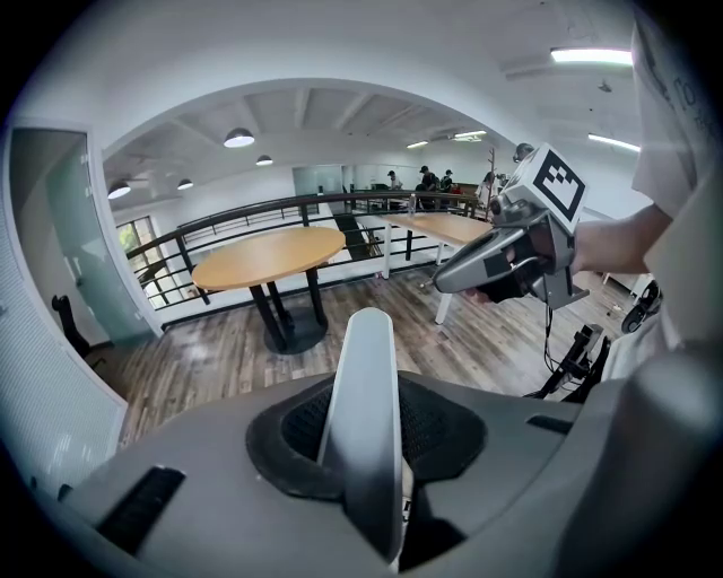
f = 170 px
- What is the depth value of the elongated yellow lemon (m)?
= Not in frame.
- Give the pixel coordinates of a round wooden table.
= (266, 251)
